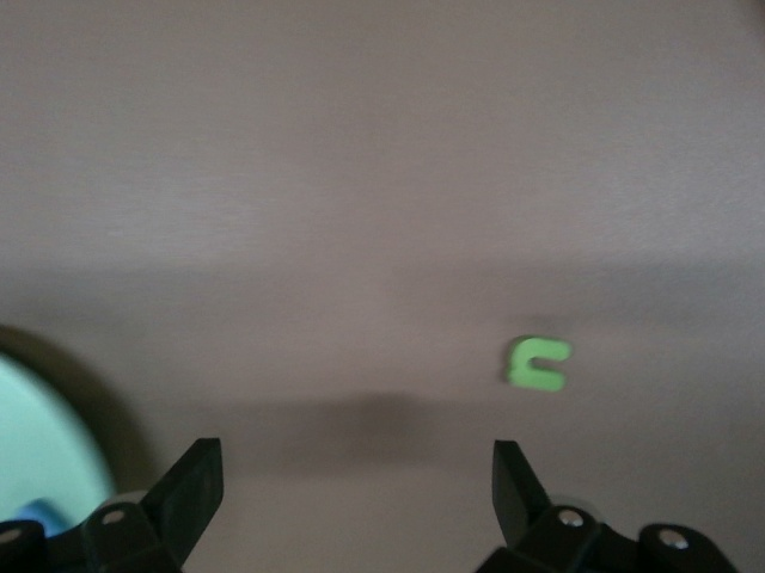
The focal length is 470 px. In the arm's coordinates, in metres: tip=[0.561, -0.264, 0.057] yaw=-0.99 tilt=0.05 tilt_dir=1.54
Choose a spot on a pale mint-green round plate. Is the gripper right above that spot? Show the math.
Pale mint-green round plate: pixel (51, 460)
Where the gripper would land: (370, 413)
Error right in the picture ≈ -0.159 m
Error up in the picture ≈ -0.022 m
Picture right, in the arm's axes = (cos(yaw), sin(yaw)) = (cos(-0.99), sin(-0.99)) = (0.549, -0.836)
Picture up, in the arm's axes = (-sin(yaw), cos(yaw)) = (0.836, 0.549)
Move = error right · picture right + error up · picture up = -0.159 · (0.549, -0.836) + (-0.022) · (0.836, 0.549) = (-0.106, 0.121) m
Goal = tip + move = (0.561, -0.264) + (-0.106, 0.121) = (0.455, -0.143) m
Distance to move = √((-0.106)² + 0.121²) = 0.161 m
Lined up (within 0.02 m)? 0.161 ≥ 0.02, so no
